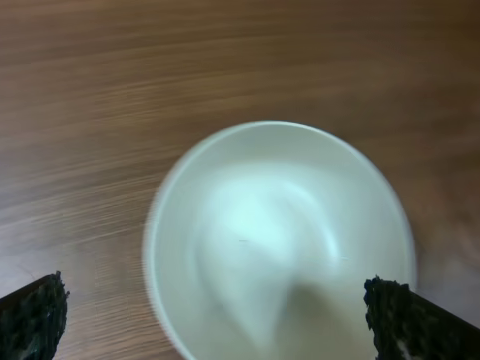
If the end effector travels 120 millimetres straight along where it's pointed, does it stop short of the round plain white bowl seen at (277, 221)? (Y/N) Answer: Y
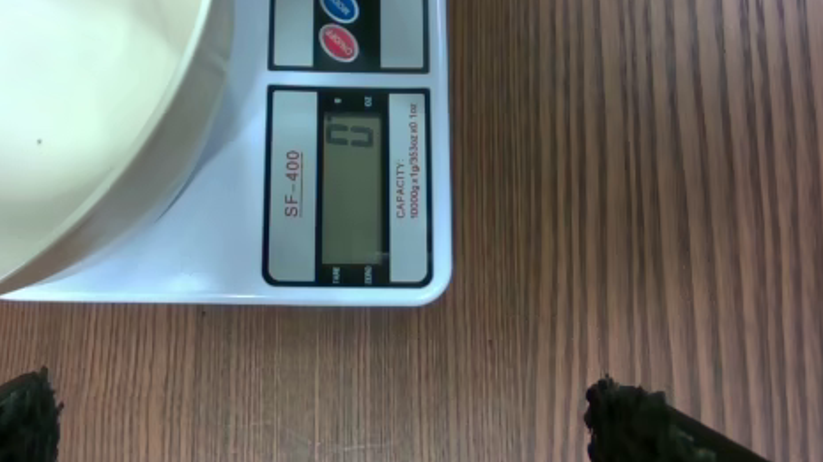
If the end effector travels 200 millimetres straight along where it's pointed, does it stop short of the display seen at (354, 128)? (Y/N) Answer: N
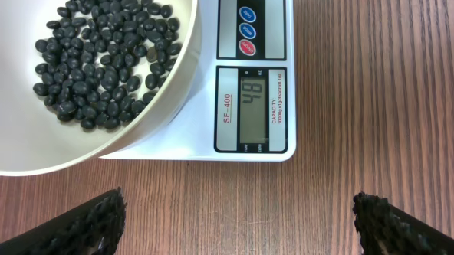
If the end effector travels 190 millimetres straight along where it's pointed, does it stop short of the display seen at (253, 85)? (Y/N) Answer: N
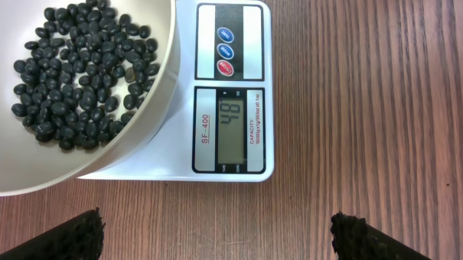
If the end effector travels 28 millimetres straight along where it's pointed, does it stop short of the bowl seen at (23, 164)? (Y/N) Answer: Y
